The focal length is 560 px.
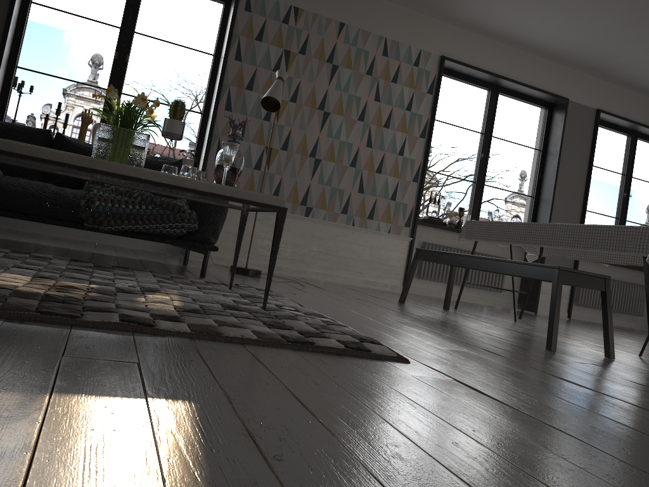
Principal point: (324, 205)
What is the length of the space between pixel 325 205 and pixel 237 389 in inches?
177

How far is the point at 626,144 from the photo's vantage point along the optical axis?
7.50 meters

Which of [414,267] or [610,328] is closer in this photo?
[610,328]

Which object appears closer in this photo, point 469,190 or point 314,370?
point 314,370

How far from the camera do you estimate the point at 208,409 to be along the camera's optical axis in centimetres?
102

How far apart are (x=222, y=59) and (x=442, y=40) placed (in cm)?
247

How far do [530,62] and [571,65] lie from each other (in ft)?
1.81

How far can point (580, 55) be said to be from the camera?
6.40 meters

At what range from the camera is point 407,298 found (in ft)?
16.9

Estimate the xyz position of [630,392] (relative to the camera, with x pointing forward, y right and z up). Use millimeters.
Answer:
(2087, 1141, -698)

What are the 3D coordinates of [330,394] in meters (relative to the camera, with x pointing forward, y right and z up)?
(1.28, 0.01, -0.43)

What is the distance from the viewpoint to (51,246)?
3848 mm

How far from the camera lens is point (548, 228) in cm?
399

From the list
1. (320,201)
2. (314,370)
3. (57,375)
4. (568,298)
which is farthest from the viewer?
(568,298)

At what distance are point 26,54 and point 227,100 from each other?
32.4m

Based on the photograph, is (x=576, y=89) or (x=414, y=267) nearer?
(x=414, y=267)

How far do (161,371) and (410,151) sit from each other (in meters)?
5.06

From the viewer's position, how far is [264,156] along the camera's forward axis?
5437 mm

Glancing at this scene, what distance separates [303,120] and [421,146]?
1.37 metres

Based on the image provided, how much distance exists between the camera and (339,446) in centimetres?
95

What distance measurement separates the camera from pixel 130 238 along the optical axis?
207 inches

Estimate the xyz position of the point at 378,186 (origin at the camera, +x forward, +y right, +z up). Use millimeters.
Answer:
(5880, 562, 200)

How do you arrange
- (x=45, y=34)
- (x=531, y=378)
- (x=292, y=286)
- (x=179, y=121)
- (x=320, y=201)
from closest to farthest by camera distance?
1. (x=531, y=378)
2. (x=292, y=286)
3. (x=179, y=121)
4. (x=320, y=201)
5. (x=45, y=34)
